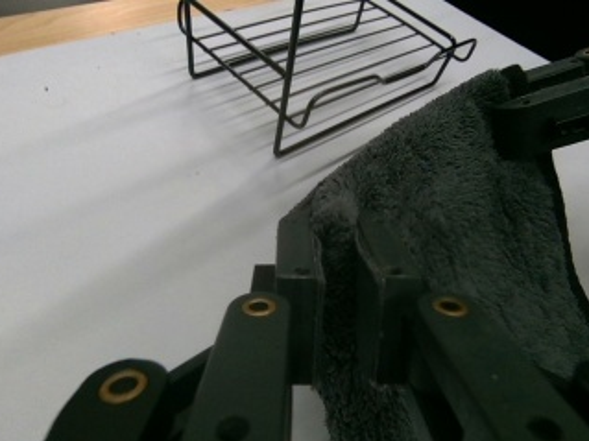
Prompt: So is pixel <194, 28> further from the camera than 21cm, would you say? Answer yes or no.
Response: yes

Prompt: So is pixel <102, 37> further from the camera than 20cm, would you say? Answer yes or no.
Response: yes

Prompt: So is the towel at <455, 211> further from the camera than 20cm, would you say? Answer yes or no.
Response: no

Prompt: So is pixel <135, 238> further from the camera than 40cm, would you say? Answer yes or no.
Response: no

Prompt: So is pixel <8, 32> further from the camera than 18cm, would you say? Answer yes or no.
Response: yes

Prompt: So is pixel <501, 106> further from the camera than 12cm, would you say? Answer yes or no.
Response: yes

